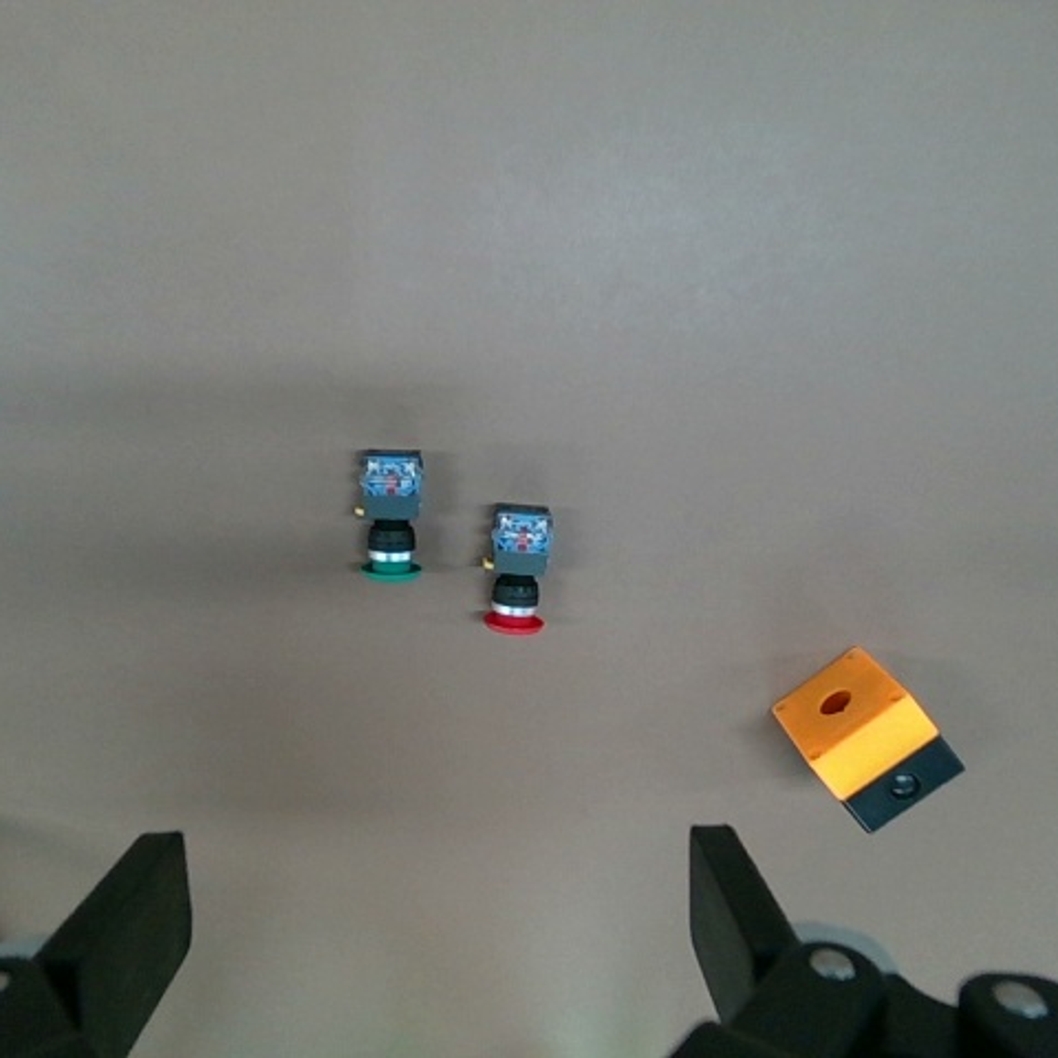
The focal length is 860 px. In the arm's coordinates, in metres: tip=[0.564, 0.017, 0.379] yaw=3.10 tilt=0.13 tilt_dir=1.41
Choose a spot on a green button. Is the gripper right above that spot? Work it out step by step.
Green button: pixel (391, 516)
Going straight down, the gripper lands at: (482, 479)
Offset right in the picture ≈ -0.054 m
Offset up in the picture ≈ -0.018 m
Picture right, in the arm's axes = (cos(yaw), sin(yaw)) = (cos(3.10), sin(3.10)) = (-0.999, 0.042)
Picture up, in the arm's axes = (-sin(yaw), cos(yaw)) = (-0.042, -0.999)
Move = offset right × picture right + offset up × picture up = -0.054 × (-0.999, 0.042) + (-0.018) × (-0.042, -0.999) = (0.055, 0.016) m
Target = tip + move = (0.564, 0.017) + (0.055, 0.016) = (0.619, 0.033) m
Distance to move = √(0.055² + 0.016²) = 0.057 m
Lined up (within 0.02 m)? 0.057 ≥ 0.02, so no
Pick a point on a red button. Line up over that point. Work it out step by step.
Red button: pixel (516, 569)
Going straight down, the gripper lands at: (482, 479)
Offset right in the picture ≈ 0.021 m
Offset up in the picture ≈ -0.051 m
Picture right, in the arm's axes = (cos(yaw), sin(yaw)) = (cos(3.10), sin(3.10)) = (-0.999, 0.042)
Picture up, in the arm's axes = (-sin(yaw), cos(yaw)) = (-0.042, -0.999)
Move = offset right × picture right + offset up × picture up = 0.021 × (-0.999, 0.042) + (-0.051) × (-0.042, -0.999) = (-0.019, 0.052) m
Target = tip + move = (0.564, 0.017) + (-0.019, 0.052) = (0.545, 0.069) m
Distance to move = √((-0.019)² + 0.052²) = 0.055 m
Lined up before moving (within 0.02 m)? 0.055 ≥ 0.02, so no
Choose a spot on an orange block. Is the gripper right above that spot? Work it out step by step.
Orange block: pixel (862, 735)
Going straight down, the gripper lands at: (482, 479)
Offset right in the picture ≈ 0.225 m
Offset up in the picture ≈ -0.142 m
Picture right, in the arm's axes = (cos(yaw), sin(yaw)) = (cos(3.10), sin(3.10)) = (-0.999, 0.042)
Picture up, in the arm's axes = (-sin(yaw), cos(yaw)) = (-0.042, -0.999)
Move = offset right × picture right + offset up × picture up = 0.225 × (-0.999, 0.042) + (-0.142) × (-0.042, -0.999) = (-0.219, 0.151) m
Target = tip + move = (0.564, 0.017) + (-0.219, 0.151) = (0.345, 0.168) m
Distance to move = √((-0.219)² + 0.151²) = 0.266 m
Lined up (within 0.02 m)? 0.266 ≥ 0.02, so no
